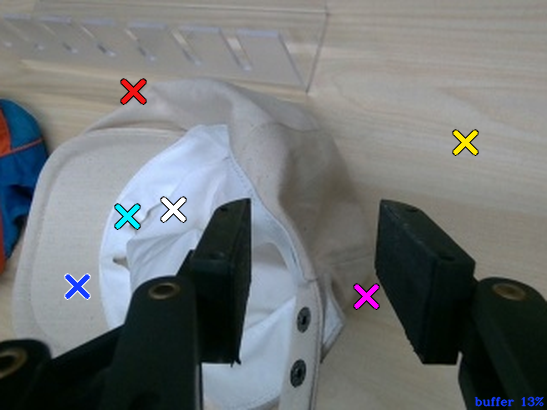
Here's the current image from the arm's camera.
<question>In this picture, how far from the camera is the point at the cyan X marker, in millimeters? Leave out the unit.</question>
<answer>278</answer>
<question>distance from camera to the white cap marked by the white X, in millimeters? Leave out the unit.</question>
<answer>264</answer>
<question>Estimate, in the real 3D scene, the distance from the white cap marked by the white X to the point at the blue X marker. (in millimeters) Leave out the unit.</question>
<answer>96</answer>
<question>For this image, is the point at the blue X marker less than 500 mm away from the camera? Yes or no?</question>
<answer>Yes</answer>
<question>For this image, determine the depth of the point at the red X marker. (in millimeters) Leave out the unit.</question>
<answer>309</answer>
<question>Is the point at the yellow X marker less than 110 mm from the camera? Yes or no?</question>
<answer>No</answer>
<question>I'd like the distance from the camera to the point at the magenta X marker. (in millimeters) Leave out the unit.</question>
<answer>225</answer>
